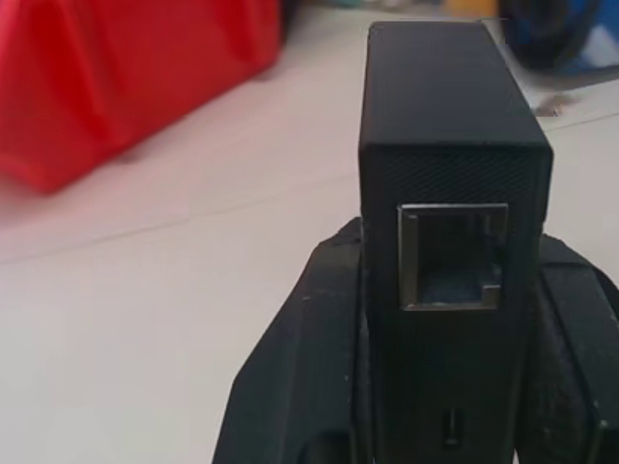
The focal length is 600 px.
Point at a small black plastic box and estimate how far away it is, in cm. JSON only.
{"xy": [448, 266], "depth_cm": 6.8}
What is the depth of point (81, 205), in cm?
23.9
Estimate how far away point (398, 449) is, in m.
0.076
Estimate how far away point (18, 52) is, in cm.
21.7
